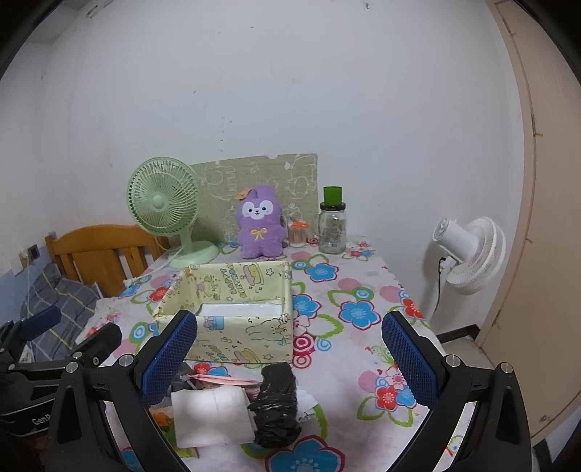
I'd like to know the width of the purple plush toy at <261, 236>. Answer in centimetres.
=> Somewhere near 12.4 centimetres.
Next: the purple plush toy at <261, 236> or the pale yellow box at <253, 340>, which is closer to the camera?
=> The pale yellow box is closest.
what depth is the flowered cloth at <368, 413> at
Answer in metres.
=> The flowered cloth at <368, 413> sits about 0.211 metres away.
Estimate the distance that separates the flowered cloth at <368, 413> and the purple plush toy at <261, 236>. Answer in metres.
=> Approximately 0.507 metres.
